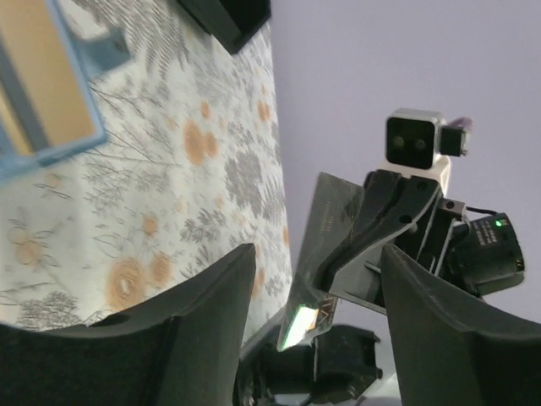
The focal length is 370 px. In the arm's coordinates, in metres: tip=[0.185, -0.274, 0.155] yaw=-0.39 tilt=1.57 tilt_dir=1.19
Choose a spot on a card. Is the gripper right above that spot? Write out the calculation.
Card: at (323, 245)
Going straight down, the gripper lands at: (3, 282)
Gap right in the image ≈ 0.024 m
Gap up in the image ≈ 0.021 m
Image right, in the arm's axes = (cos(yaw), sin(yaw)) = (cos(-0.39), sin(-0.39)) = (0.925, -0.380)
Image up, in the arm's axes = (-sin(yaw), cos(yaw)) = (0.380, 0.925)
Move = gap right * image right + gap up * image up = 0.024 * (0.925, -0.380) + 0.021 * (0.380, 0.925) = (0.030, 0.010) m
Target = tip + move = (0.185, -0.274) + (0.030, 0.010) = (0.215, -0.264) m
Distance to move = sqrt(0.030^2 + 0.010^2) = 0.032 m
Lined up (within 0.02 m)? 0.032 >= 0.02, so no
